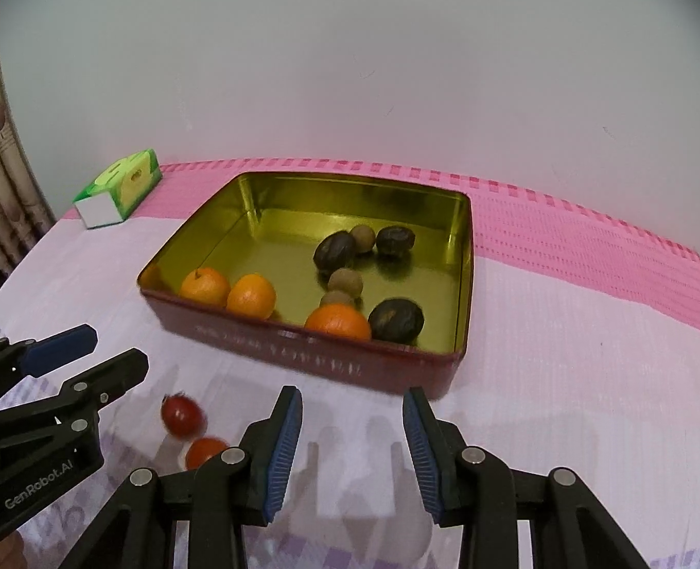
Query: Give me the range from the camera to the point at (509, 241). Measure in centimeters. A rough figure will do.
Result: 29
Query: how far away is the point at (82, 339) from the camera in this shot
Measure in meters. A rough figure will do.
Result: 0.14
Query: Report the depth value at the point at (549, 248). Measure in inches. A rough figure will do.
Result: 11
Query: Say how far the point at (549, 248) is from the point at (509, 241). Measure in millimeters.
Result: 48
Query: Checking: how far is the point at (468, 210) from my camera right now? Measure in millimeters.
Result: 243
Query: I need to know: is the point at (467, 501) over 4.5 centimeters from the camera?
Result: Yes.
